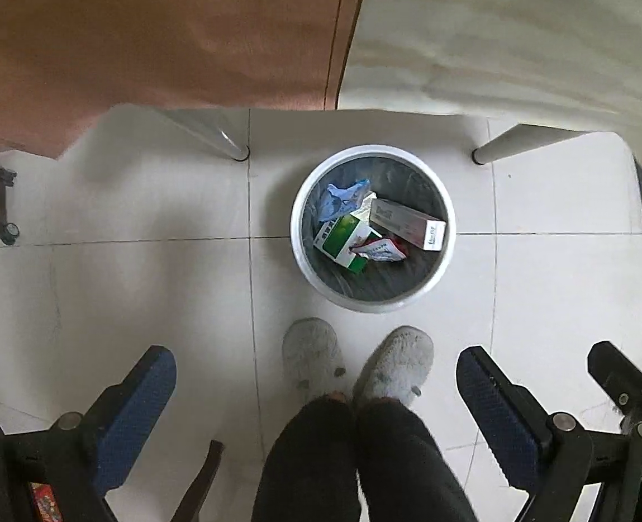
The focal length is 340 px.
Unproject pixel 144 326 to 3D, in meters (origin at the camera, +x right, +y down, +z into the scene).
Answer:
(-0.270, 0.103, 0.472)

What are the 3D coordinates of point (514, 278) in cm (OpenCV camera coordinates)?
(29.9, 2.9, 46.8)

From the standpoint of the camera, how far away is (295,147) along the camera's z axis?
449 mm

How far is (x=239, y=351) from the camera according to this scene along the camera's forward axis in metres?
0.479

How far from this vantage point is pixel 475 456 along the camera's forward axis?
1.649ft

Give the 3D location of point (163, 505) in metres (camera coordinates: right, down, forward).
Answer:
(-0.314, 0.501, 0.508)

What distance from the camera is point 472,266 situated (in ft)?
1.526

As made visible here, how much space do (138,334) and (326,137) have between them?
16.08 inches

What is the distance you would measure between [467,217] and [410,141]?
0.442ft

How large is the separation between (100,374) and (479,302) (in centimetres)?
63.2

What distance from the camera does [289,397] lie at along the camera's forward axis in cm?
48.3

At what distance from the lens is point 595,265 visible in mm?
467

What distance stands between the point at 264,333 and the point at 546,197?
0.486 metres

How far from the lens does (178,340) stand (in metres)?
0.475

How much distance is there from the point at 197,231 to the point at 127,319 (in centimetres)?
18.6

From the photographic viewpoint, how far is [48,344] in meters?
0.473

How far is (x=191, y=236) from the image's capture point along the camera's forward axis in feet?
1.510

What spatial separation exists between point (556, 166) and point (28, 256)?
931 millimetres
